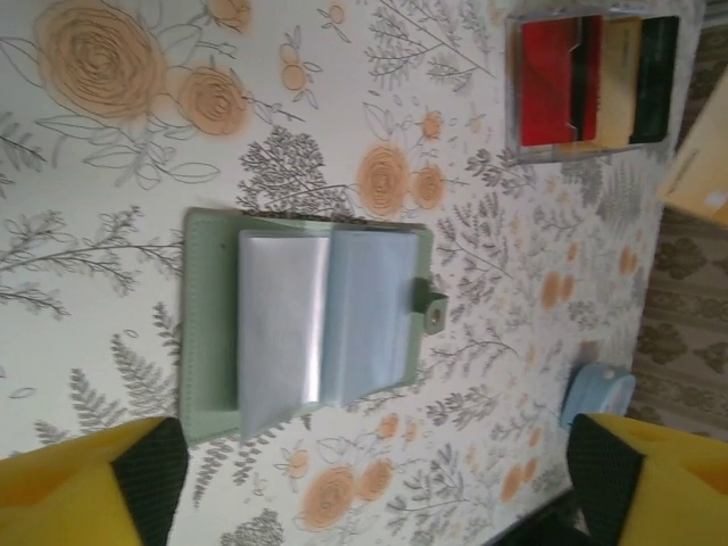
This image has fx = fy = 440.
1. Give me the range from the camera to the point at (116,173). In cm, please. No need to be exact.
16 centimetres.
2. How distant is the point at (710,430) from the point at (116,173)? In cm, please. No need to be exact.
83 centimetres.
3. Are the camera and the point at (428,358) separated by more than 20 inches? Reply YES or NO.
NO.
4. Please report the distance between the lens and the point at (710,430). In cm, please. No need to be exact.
66 centimetres.
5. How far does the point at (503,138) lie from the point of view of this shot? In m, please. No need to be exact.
0.34 metres.
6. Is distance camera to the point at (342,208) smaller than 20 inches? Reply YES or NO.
YES.
